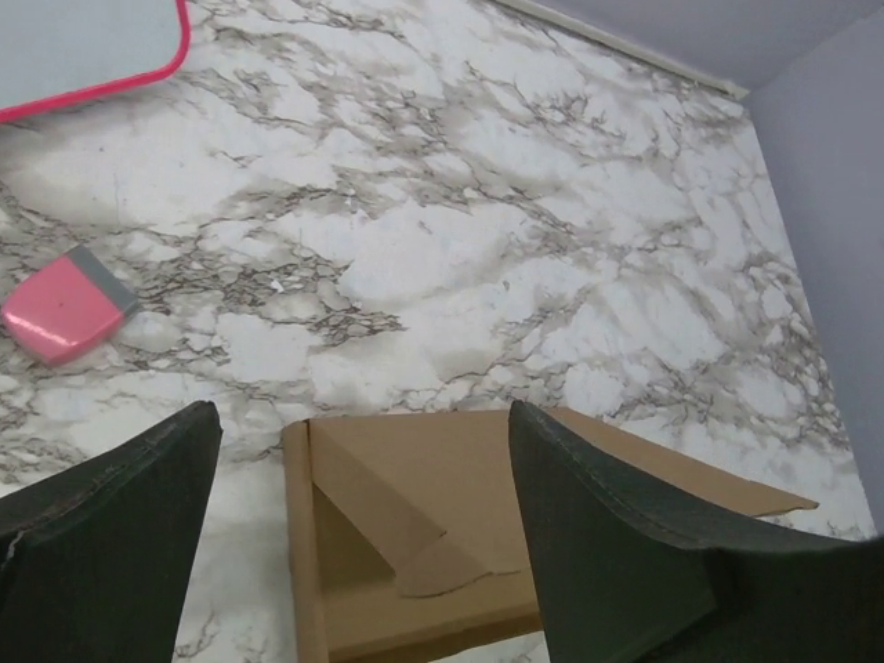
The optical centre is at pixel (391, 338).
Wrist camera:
camera frame (x right, y up, z backward): where is the pink eraser relative to the fingertip point, in centimeters?

[-15.0, 3.3, -13.7]

